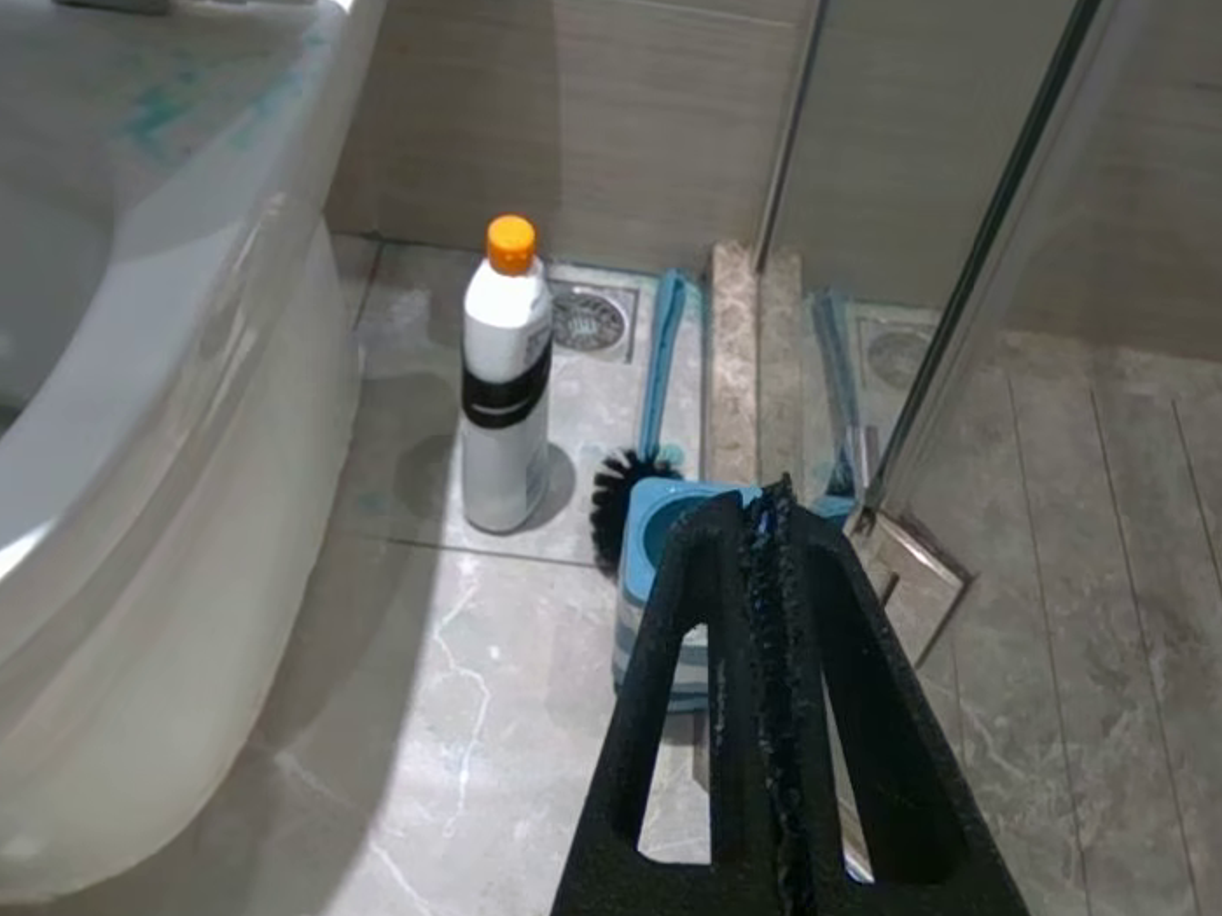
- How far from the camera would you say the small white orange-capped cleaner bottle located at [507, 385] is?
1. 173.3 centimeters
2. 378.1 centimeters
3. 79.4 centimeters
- 3
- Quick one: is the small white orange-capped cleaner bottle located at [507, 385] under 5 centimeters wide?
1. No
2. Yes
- 1
